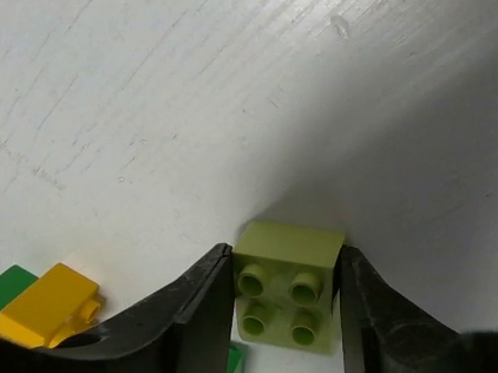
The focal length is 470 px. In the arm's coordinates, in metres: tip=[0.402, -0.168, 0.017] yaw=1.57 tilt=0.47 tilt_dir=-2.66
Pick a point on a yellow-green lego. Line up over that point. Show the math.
Yellow-green lego: pixel (283, 264)
Where the gripper would land: (288, 257)
Error right in the picture ~ 0.003 m
Error up in the picture ~ 0.007 m
Picture right, in the arm's axes = (cos(yaw), sin(yaw)) = (cos(1.57), sin(1.57)) = (0.001, 1.000)
Picture up, in the arm's axes = (-sin(yaw), cos(yaw)) = (-1.000, 0.001)
Move = error right * picture right + error up * picture up = 0.003 * (0.001, 1.000) + 0.007 * (-1.000, 0.001) = (-0.007, 0.003) m
Target = tip + move = (0.402, -0.168) + (-0.007, 0.003) = (0.395, -0.165) m
Length of the move = sqrt((-0.007)**2 + 0.003**2) = 0.008 m
Lined up before the move (within 0.02 m)? 0.008 < 0.02, so yes
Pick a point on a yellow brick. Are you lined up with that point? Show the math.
Yellow brick: pixel (58, 307)
Where the gripper would land: (288, 257)
Error right in the picture ~ -0.088 m
Error up in the picture ~ -0.030 m
Picture right, in the arm's axes = (cos(yaw), sin(yaw)) = (cos(1.57), sin(1.57)) = (0.001, 1.000)
Picture up, in the arm's axes = (-sin(yaw), cos(yaw)) = (-1.000, 0.001)
Move = error right * picture right + error up * picture up = -0.088 * (0.001, 1.000) + (-0.030) * (-1.000, 0.001) = (0.030, -0.088) m
Target = tip + move = (0.402, -0.168) + (0.030, -0.088) = (0.432, -0.256) m
Length of the move = sqrt(0.030**2 + (-0.088)**2) = 0.093 m
Lined up (within 0.02 m)? 0.093 >= 0.02, so no
